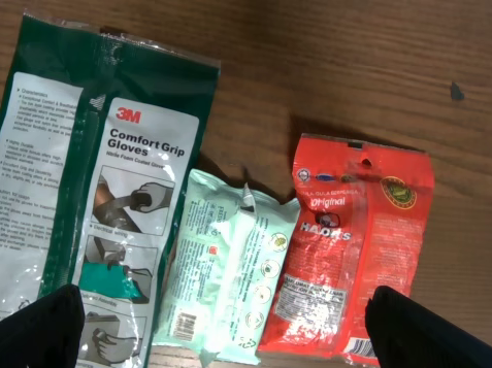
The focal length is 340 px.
Moving your eyes upward from the bottom of the picture, which do you hit first: the barcode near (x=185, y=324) or the red snack pack? the barcode
If the red snack pack were dragged vertically to the bottom of the photo, would the bottom-right quarter contain it? yes
Suppose the picture is spun 180°: on which side of the barcode does the red snack pack land, left or right? left
With scissors working down from the picture's top, which of the green packet near (x=237, y=225) or the barcode do they reach first? the green packet
